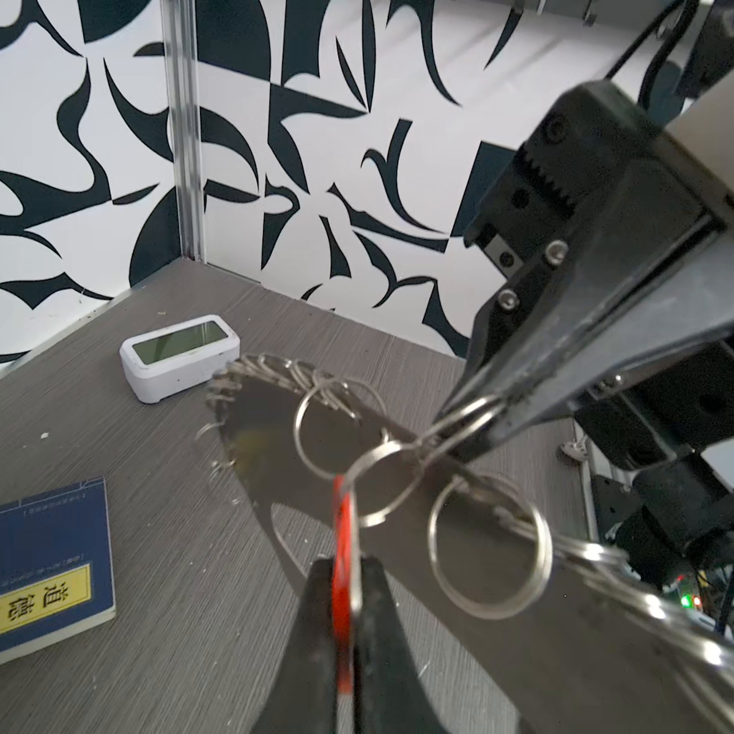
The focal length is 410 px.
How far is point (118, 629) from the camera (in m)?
0.330
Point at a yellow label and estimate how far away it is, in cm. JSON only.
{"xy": [27, 605], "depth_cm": 32.0}
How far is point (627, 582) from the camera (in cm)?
8.8
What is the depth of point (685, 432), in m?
0.127
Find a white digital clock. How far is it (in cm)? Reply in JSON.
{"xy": [174, 358], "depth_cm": 50.2}
